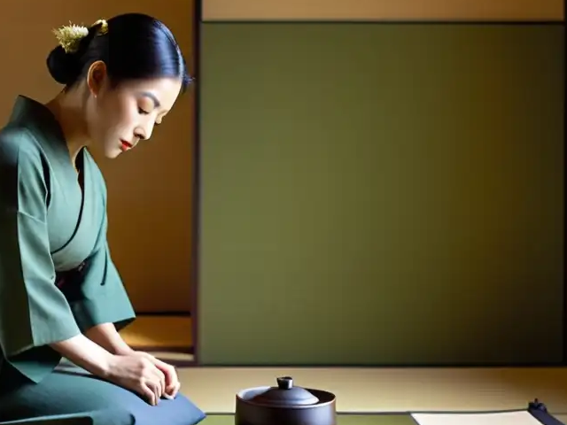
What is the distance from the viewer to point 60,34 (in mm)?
3604

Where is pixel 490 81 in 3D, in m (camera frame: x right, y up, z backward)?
(0.85, 0.54, -5.37)

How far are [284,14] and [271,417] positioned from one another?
7.41 ft

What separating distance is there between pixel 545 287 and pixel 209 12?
70.7 inches

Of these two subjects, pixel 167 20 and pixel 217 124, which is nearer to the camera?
pixel 217 124

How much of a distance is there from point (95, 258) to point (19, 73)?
112 inches

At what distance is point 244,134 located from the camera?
209 inches

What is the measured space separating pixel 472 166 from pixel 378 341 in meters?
0.82

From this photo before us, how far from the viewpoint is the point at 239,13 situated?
5.28 metres

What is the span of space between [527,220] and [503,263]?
21 cm

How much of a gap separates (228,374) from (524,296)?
1307 millimetres

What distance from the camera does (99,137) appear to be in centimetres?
356

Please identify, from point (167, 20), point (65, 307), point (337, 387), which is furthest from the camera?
point (167, 20)

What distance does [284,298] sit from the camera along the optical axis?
17.5 feet

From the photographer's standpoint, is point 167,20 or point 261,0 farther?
point 167,20

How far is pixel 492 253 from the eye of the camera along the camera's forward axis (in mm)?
5377

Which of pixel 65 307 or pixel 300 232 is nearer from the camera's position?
pixel 65 307

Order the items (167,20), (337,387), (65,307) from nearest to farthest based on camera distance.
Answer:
(65,307) < (337,387) < (167,20)

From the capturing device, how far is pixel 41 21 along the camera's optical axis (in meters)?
6.45

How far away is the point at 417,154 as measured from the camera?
210 inches

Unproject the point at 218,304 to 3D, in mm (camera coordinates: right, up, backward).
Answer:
(-269, -379, -5318)

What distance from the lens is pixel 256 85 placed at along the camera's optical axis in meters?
5.30

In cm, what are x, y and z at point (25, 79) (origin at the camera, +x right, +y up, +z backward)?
(-130, 67, -646)
